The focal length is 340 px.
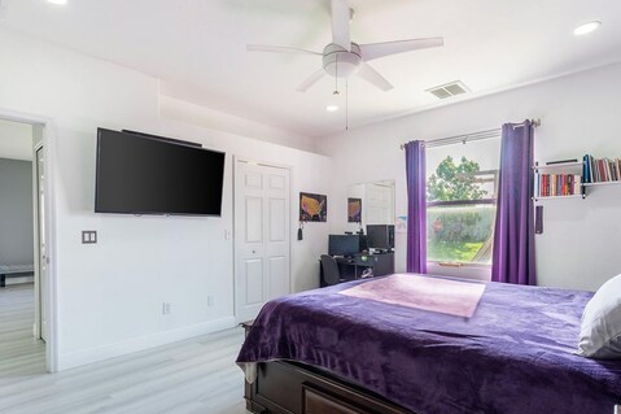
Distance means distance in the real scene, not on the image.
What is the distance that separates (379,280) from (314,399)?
1.41 meters

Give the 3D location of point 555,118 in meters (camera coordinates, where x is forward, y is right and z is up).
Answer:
(3.54, 2.49, 0.88)

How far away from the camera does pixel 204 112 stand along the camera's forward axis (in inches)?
176

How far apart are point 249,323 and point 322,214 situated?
10.3 ft

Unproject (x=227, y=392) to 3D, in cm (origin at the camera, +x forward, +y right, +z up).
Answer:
(253, -63, -141)

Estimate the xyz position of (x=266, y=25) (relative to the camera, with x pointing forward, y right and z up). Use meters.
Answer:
(2.63, -0.33, 1.34)

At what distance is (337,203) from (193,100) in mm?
2569

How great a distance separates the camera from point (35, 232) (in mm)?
3773

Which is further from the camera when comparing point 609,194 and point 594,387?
point 609,194

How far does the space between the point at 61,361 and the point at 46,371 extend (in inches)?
6.4

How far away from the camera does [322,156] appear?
5.53 meters

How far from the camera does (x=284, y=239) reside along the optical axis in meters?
4.88

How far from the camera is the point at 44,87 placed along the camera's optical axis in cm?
292

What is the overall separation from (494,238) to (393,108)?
6.50ft

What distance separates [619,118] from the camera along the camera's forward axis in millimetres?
3182

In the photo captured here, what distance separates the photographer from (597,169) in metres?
3.15

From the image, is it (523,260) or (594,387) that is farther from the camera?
(523,260)

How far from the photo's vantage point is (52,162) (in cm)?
295

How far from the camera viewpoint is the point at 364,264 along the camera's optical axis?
4671mm

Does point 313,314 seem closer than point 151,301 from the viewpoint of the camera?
Yes

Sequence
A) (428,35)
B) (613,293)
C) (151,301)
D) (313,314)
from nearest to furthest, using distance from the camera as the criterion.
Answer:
(613,293)
(313,314)
(428,35)
(151,301)

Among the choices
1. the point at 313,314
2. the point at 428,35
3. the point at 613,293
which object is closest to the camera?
the point at 613,293

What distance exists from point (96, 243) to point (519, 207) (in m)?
4.21
